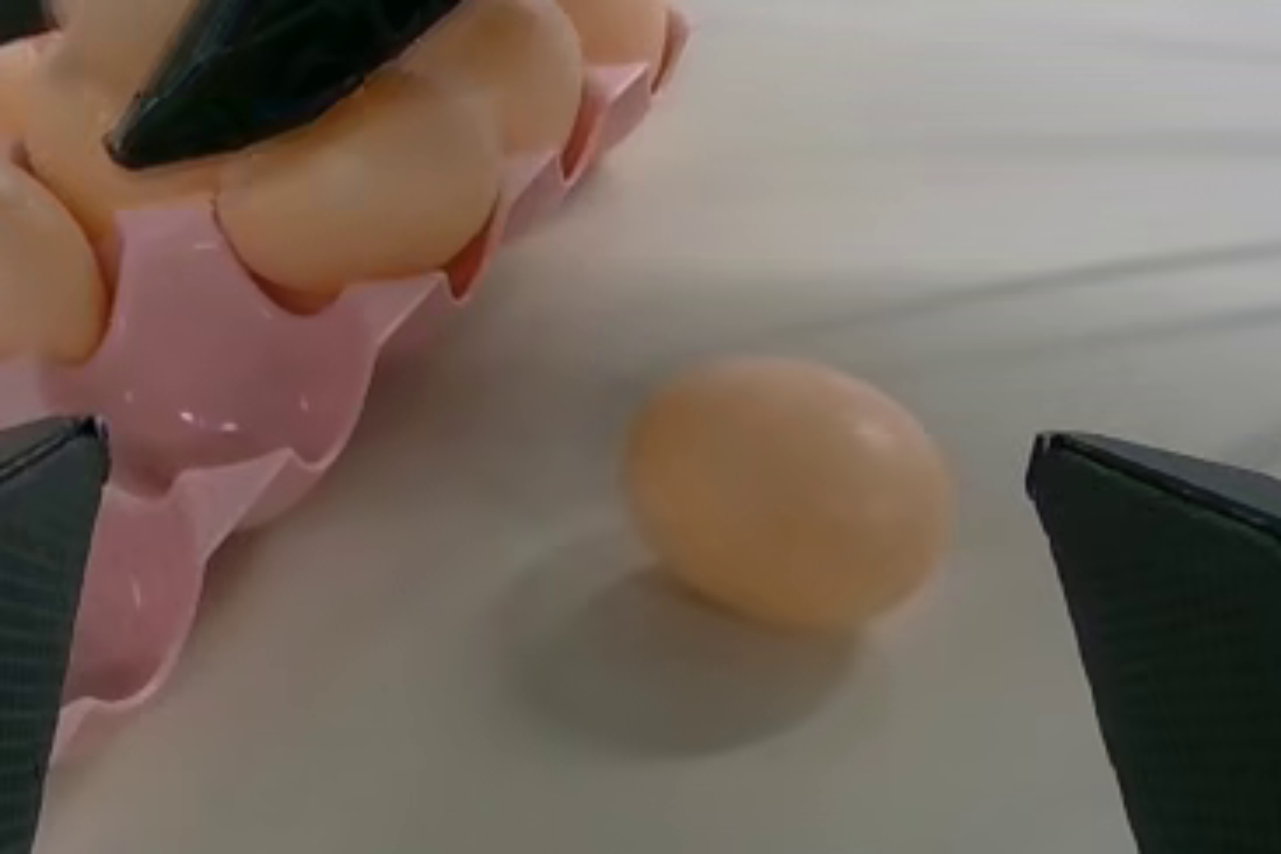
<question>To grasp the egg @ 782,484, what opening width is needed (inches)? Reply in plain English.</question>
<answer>The egg @ 782,484 has a width of 2 in.</answer>
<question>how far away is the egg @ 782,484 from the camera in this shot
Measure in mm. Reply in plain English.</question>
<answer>The estimated depth of the egg @ 782,484 from the camera is 183 mm.</answer>
